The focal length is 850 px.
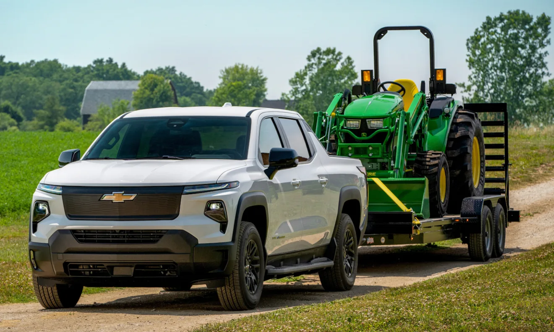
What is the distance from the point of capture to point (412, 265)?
13984 mm

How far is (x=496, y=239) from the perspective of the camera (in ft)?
48.5

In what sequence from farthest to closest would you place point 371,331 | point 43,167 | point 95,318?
point 43,167
point 95,318
point 371,331

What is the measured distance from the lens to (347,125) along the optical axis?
1374cm

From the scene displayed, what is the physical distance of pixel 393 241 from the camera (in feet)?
41.2

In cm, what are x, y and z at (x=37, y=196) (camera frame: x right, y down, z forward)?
(-224, 29, 797)

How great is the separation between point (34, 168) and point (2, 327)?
96.9ft

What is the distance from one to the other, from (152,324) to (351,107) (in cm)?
743

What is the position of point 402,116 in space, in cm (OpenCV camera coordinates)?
(196, -77, 1332)

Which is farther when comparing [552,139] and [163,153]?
[552,139]

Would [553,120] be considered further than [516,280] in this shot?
Yes

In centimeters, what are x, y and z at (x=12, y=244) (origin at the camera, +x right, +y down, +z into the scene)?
(-513, 153, 1655)

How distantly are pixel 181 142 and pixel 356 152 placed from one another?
5485 millimetres

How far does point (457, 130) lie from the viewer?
48.6 feet

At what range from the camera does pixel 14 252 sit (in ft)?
48.4

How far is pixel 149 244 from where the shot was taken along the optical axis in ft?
24.8

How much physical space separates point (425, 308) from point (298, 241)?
2203mm

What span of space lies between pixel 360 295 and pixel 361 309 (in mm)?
2306

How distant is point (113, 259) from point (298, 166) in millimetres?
2599

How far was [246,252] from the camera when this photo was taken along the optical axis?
8.11 m

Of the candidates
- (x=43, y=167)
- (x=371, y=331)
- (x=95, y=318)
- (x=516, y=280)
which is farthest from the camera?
(x=43, y=167)

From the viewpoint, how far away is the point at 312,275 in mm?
12688

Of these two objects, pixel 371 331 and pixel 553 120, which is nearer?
pixel 371 331
